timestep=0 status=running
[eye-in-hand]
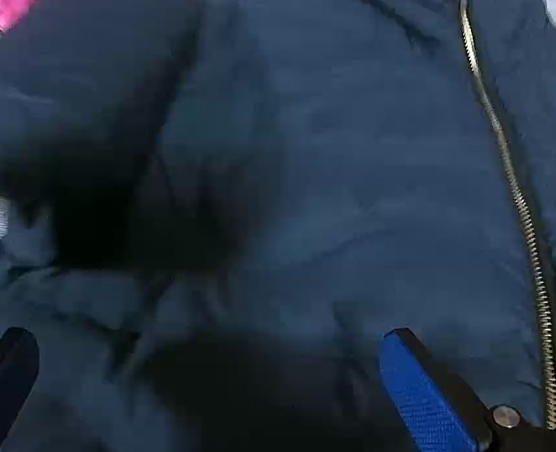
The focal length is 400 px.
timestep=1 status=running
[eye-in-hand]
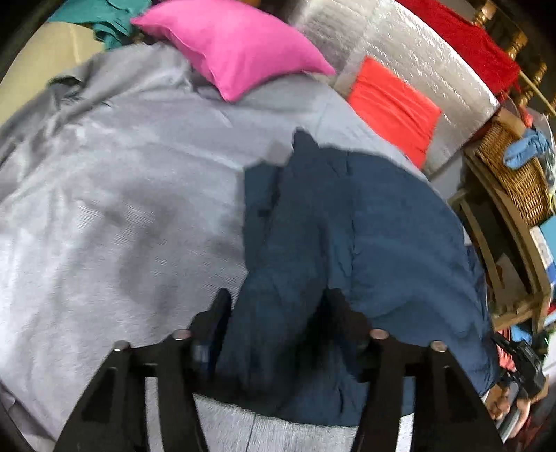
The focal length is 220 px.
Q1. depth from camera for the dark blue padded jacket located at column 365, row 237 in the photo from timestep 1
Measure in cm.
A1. About 15.2 cm

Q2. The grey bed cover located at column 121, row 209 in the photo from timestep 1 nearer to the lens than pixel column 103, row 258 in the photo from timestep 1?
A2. No

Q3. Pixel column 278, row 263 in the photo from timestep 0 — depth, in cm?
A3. About 14.0 cm

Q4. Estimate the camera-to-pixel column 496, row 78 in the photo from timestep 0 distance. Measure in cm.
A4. About 18.9 cm

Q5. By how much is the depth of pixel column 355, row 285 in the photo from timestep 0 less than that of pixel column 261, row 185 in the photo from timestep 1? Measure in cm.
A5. 4.8 cm

